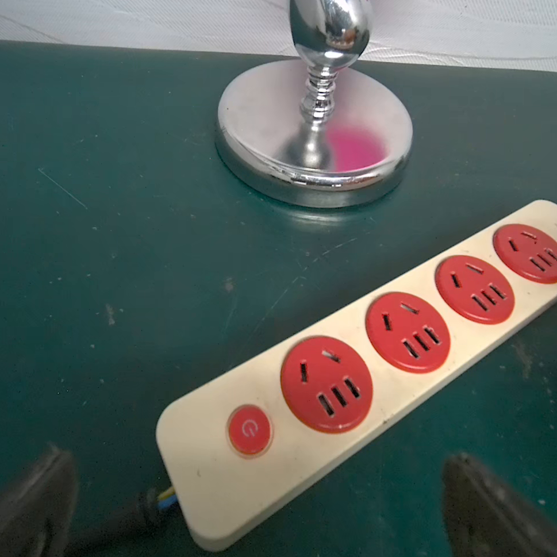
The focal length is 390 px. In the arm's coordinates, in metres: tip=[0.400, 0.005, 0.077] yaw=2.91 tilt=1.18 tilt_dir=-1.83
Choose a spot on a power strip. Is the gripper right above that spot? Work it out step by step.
Power strip: pixel (267, 428)
Where the gripper would land: (252, 507)
Offset right in the picture ≈ 0.006 m
Offset up in the picture ≈ 0.023 m
Picture right, in the arm's axes = (cos(yaw), sin(yaw)) = (cos(2.91), sin(2.91)) = (-0.973, 0.230)
Picture up, in the arm's axes = (-sin(yaw), cos(yaw)) = (-0.230, -0.973)
Move = offset right × picture right + offset up × picture up = 0.006 × (-0.973, 0.230) + 0.023 × (-0.230, -0.973) = (-0.011, -0.021) m
Target = tip + move = (0.400, 0.005) + (-0.011, -0.021) = (0.389, -0.016) m
Length of the move = √((-0.011)² + (-0.021)²) = 0.024 m
Lined up (within 0.02 m)? 0.024 ≥ 0.02, so no
